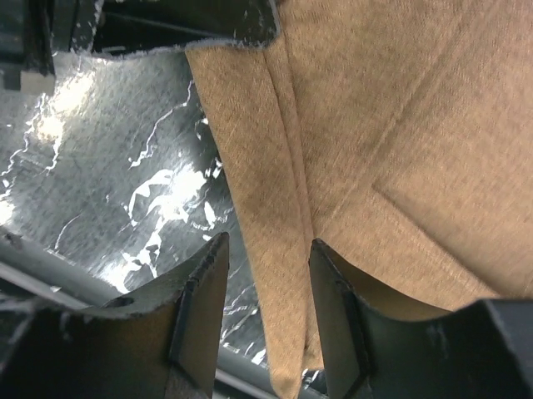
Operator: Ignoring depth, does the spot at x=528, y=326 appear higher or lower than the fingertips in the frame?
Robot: Lower.
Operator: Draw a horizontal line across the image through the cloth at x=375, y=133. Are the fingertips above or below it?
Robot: Below.
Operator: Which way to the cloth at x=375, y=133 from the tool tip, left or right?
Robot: Right.
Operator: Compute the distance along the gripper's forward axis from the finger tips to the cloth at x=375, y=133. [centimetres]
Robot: 5.2 cm.
